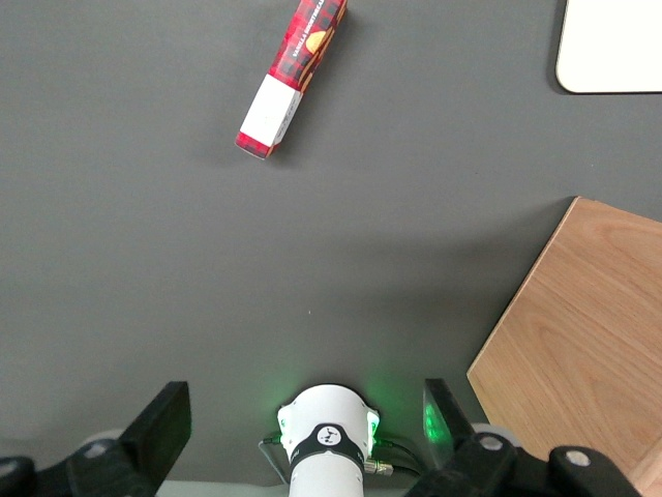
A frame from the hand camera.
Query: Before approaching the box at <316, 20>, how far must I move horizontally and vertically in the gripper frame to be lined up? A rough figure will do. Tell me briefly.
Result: Move 1cm to the left and 26cm up.
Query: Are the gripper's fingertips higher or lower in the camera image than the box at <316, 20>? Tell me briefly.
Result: In the camera image, the gripper's fingertips appear lower than the box at <316, 20>.
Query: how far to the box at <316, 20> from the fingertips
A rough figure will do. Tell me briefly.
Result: The box at <316, 20> sits 42cm from the gripper's fingertips.
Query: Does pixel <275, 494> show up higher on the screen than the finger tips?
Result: No.
